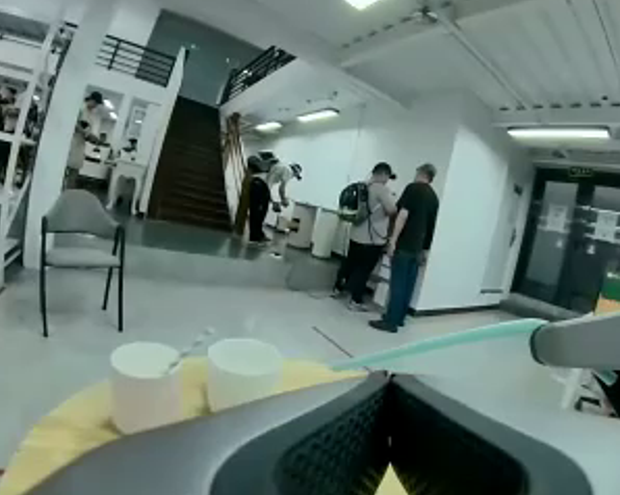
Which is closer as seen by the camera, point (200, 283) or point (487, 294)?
point (200, 283)

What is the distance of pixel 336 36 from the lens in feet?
10.268

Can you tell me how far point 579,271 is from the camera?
3744 mm

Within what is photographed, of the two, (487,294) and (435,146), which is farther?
(487,294)

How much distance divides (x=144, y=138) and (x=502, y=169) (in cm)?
602.2

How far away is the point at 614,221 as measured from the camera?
10.888 ft

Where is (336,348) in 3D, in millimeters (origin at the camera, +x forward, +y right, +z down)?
(2465, 190, 808)

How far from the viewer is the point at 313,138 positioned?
5737 mm

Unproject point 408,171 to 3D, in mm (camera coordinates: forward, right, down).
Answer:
(3937, 1289, -1017)

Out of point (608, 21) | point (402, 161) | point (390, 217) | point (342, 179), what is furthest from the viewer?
point (342, 179)

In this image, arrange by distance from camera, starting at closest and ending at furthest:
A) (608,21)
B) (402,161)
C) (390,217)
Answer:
1. (608,21)
2. (390,217)
3. (402,161)

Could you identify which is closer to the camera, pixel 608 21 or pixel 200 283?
pixel 608 21

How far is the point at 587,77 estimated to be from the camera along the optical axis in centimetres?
208.7

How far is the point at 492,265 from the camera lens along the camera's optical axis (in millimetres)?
4257

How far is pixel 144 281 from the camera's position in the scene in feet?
9.696

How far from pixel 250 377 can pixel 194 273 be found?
318.5 cm

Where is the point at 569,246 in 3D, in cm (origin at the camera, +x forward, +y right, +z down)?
(389.0, 404.2, 3.2)

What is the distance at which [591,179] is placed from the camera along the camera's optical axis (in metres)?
3.617

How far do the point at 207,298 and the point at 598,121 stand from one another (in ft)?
15.076

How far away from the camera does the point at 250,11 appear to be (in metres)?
2.841

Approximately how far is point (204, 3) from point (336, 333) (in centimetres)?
342.7

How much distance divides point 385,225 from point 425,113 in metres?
1.812

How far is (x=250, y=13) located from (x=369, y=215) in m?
2.500
